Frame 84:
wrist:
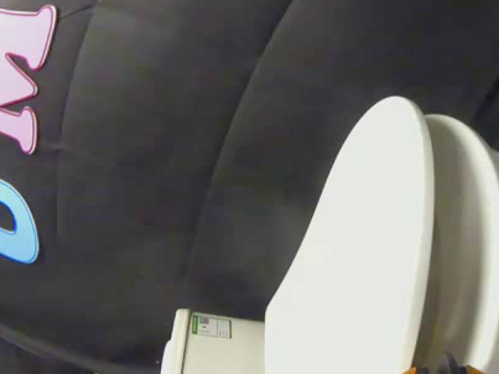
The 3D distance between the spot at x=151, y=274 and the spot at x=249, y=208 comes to thirty-eight centimetres.
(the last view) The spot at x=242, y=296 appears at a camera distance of one hundred fourteen centimetres.
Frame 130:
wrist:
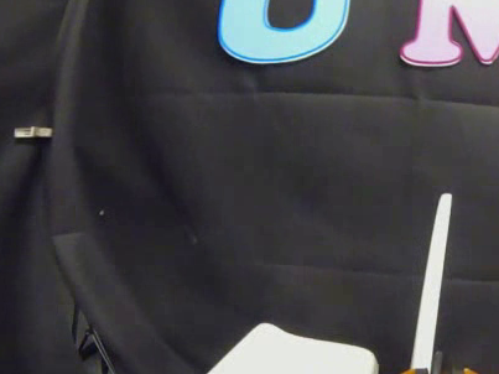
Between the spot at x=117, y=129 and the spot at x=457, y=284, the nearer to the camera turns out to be the spot at x=457, y=284.
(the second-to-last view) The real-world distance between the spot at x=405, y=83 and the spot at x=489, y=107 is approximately twenty-five centimetres.
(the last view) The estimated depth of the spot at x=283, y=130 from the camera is eighty-six centimetres.
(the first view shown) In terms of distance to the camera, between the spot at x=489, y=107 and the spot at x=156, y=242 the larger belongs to the spot at x=156, y=242.
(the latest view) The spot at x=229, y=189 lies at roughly ninety-four centimetres from the camera.
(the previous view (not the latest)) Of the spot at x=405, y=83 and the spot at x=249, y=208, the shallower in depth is the spot at x=405, y=83.
